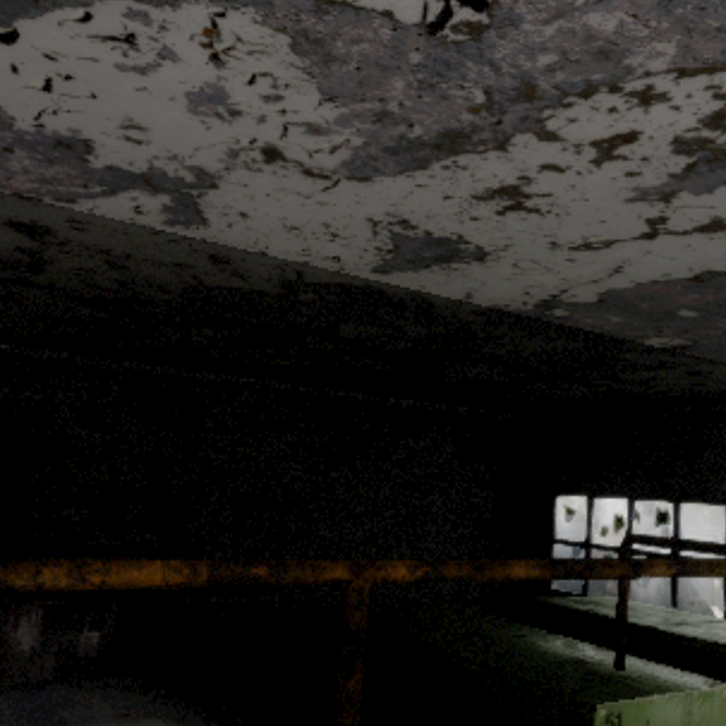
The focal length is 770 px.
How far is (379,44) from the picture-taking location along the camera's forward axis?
354 centimetres

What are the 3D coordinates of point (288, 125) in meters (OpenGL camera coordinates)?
(-0.36, 1.32, -4.50)

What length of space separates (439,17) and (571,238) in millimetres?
2793

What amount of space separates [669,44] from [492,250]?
3.11 meters

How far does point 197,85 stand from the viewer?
419cm

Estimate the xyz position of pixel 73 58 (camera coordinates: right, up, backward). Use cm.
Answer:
(-134, 147, -412)

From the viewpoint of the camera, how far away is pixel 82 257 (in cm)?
798

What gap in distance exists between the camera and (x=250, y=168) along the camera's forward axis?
5201 mm

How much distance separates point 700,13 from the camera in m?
2.93

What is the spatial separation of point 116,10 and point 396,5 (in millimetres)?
1245

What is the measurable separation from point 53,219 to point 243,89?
3249mm

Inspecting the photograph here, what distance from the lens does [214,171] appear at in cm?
533

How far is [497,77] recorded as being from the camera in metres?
3.65

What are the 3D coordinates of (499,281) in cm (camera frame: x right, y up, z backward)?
(133, 76, -712)

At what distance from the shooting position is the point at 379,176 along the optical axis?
5027mm

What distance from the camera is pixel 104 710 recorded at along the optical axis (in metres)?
4.12

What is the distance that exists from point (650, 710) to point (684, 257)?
4.59 metres
